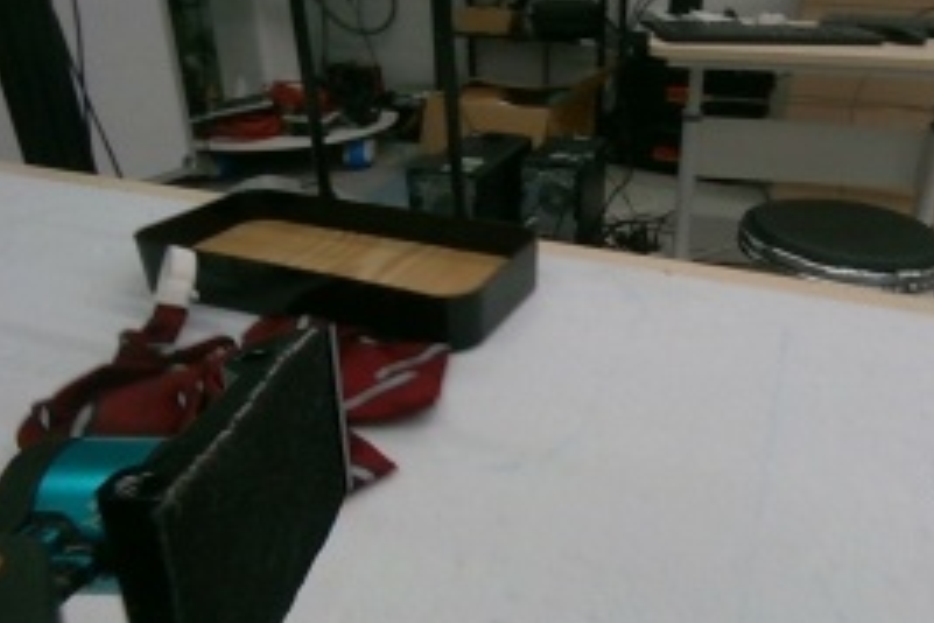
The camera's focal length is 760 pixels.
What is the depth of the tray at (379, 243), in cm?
40.6
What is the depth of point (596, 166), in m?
1.934
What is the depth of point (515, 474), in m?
0.273
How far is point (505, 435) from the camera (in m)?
0.295
